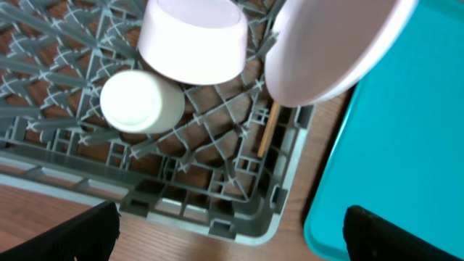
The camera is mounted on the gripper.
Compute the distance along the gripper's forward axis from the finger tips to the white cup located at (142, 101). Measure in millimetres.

That'd be 134 millimetres.

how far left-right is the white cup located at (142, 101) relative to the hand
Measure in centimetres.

Should be 8.2 centimetres left.

